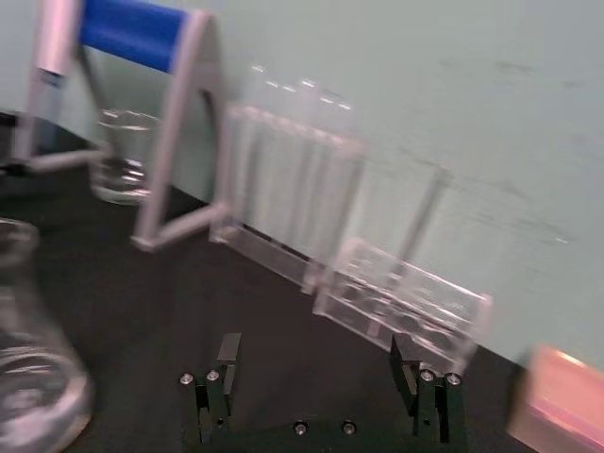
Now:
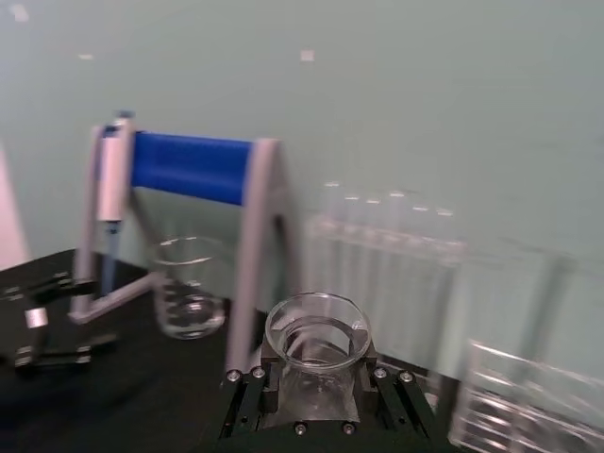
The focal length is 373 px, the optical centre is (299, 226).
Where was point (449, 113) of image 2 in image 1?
[373, 16]
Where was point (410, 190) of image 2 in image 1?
[330, 90]
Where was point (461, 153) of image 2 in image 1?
[377, 58]
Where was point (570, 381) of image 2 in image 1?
[427, 280]
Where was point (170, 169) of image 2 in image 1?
[113, 30]
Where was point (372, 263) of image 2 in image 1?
[290, 158]
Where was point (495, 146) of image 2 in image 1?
[406, 55]
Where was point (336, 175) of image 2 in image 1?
[271, 67]
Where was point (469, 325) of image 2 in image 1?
[361, 225]
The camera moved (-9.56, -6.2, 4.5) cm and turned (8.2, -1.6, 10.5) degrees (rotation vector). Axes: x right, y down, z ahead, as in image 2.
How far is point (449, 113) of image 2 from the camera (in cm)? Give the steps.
Match in image 1: (373, 16)
Lens distortion: small
Corrected for the turn = (373, 16) rotated by (-8.2, 1.6, -10.5) degrees = (346, 71)
Parallax in x = 346 - 449 = -103 px
Pixels from centre = 346 - 299 = 47 px
Depth = (focal length × move right - pixels from centre × move ahead) / parallax = (373 × (-9.56) - 47 × 4.5) / (-103) = (-3565.88 - 211.5) / (-103) = -3777.38 / (-103) = 36.7 cm
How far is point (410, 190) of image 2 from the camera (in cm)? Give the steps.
Match in image 1: (330, 90)
Lens distortion: small
Corrected for the turn = (330, 90) rotated by (-8.2, 1.6, -10.5) degrees = (319, 143)
Parallax in x = 319 - 410 = -91 px
Pixels from centre = 319 - 299 = 20 px
Depth = (focal length × move right - pixels from centre × move ahead) / parallax = (373 × (-9.56) - 20 × 4.5) / (-91) = (-3565.88 - 90) / (-91) = -3655.88 / (-91) = 40.2 cm
